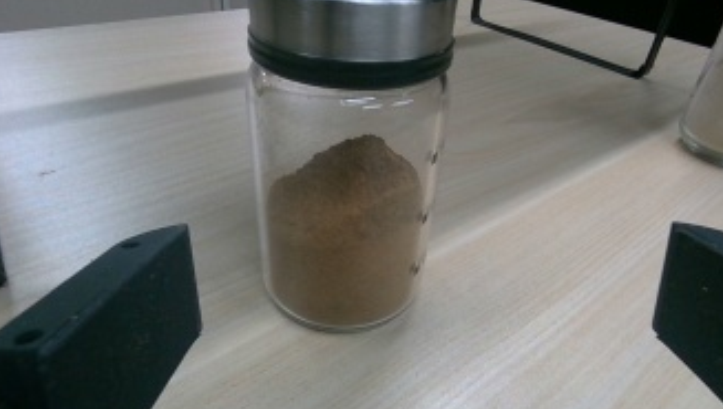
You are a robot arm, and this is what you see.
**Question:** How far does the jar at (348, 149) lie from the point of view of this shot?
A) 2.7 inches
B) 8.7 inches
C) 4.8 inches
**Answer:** C

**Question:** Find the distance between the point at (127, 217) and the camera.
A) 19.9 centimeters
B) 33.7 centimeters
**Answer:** A

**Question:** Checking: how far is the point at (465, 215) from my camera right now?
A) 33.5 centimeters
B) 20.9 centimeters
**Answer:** B

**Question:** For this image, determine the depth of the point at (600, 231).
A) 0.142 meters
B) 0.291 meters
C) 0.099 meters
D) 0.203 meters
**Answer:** D

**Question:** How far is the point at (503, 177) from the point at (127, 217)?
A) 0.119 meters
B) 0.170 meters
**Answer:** B

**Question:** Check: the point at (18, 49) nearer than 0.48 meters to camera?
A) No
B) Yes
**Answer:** B

